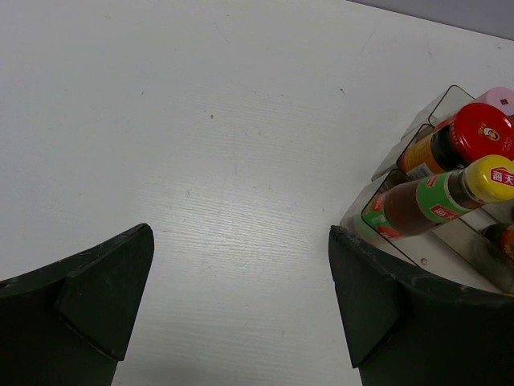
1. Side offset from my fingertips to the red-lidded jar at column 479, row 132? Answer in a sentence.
Taken left-right from the claw, the red-lidded jar at column 479, row 132 is located 21.5 cm right.
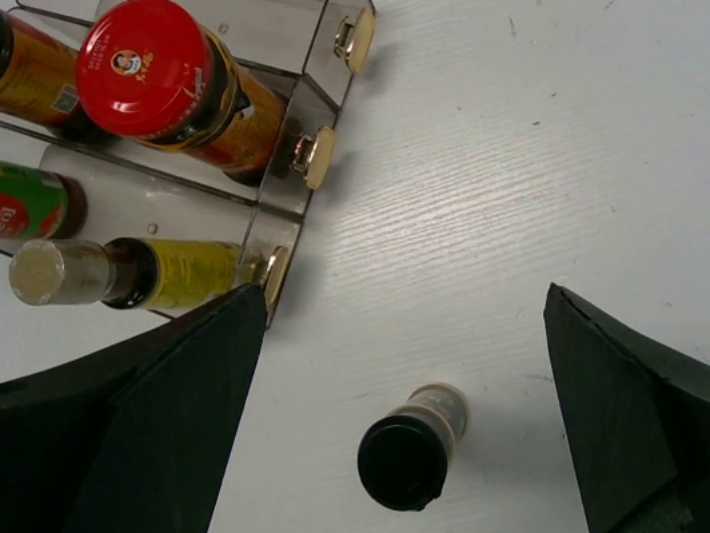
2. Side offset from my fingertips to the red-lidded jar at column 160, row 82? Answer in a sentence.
Taken left-right from the claw, the red-lidded jar at column 160, row 82 is located 11.2 cm left.
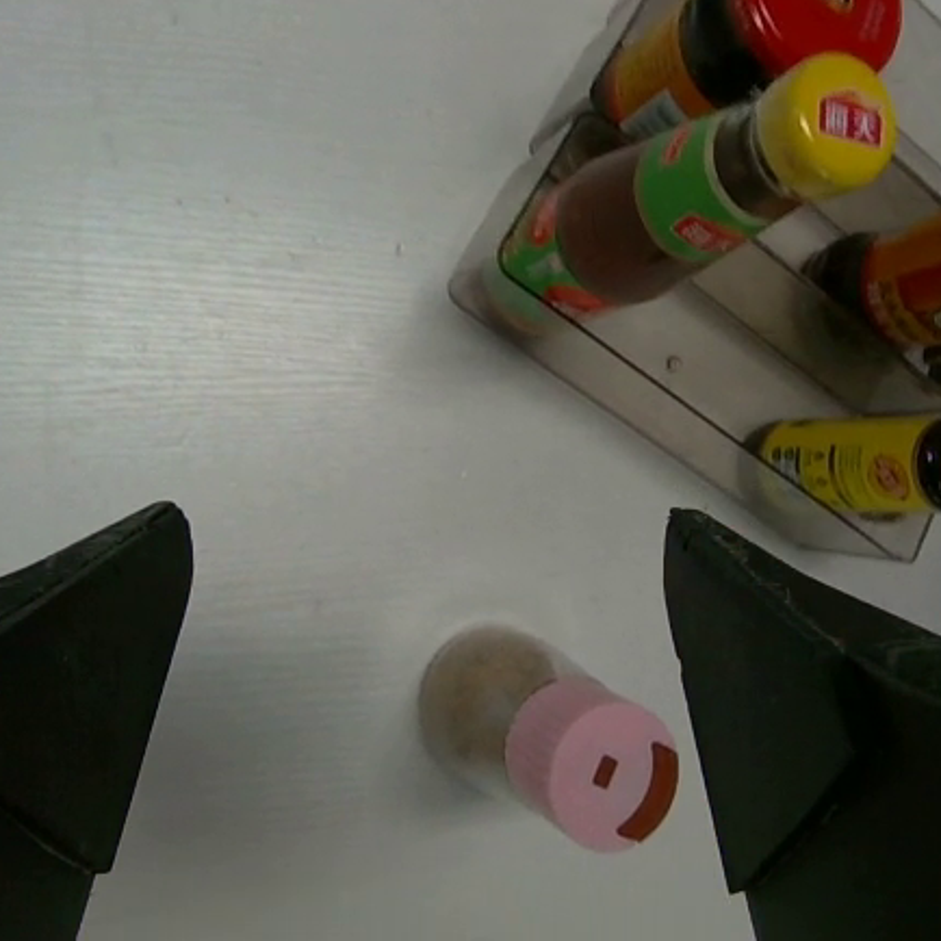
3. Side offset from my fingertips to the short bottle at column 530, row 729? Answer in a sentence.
Taken left-right from the claw, the short bottle at column 530, row 729 is located 3.0 cm right.
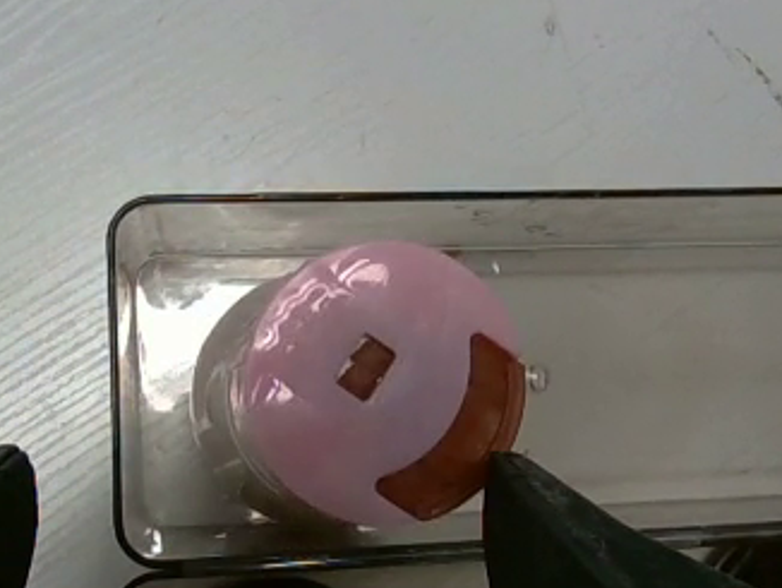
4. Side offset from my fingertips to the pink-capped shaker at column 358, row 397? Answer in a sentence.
Taken left-right from the claw, the pink-capped shaker at column 358, row 397 is located 1.6 cm right.
